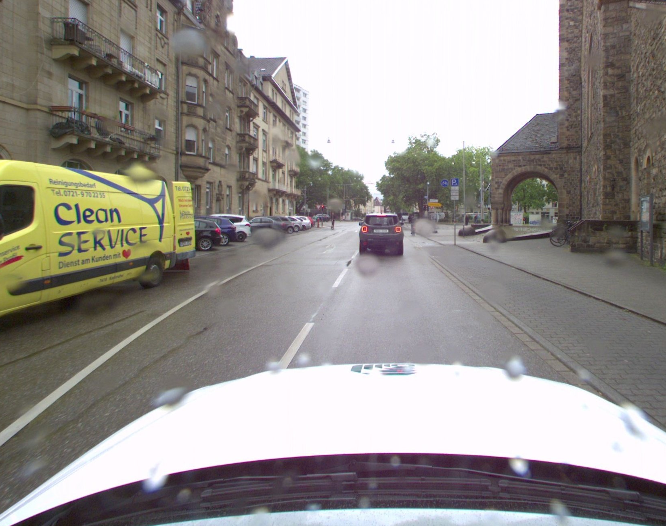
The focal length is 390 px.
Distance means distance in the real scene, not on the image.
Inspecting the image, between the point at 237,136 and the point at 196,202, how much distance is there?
10.2 meters

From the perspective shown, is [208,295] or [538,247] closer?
[208,295]

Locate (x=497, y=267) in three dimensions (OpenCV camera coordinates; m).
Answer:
(4.76, 0.14, 10.89)

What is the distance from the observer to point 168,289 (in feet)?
29.4

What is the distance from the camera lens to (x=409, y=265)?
11.9 meters

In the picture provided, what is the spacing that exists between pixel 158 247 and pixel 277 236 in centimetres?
2045

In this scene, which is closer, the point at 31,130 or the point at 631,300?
the point at 631,300

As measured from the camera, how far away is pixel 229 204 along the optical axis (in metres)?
37.9

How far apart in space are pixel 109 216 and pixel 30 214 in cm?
151

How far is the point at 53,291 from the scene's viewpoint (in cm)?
667

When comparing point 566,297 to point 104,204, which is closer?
point 566,297

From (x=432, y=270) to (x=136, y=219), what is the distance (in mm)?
7302

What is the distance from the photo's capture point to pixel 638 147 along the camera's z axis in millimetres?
13226

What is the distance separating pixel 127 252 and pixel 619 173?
17596mm

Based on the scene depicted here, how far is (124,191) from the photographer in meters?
8.36

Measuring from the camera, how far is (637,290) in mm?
6926

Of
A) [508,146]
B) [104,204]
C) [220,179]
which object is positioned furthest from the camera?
[220,179]

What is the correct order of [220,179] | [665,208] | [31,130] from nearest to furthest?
[665,208]
[31,130]
[220,179]

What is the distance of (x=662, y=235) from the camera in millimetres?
9859

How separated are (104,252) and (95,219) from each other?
62 centimetres

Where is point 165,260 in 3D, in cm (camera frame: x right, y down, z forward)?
(-391, -11, 988)

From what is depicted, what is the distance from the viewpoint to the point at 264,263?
506 inches

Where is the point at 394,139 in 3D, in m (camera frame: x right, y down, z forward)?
(6.25, -12.43, 38.07)
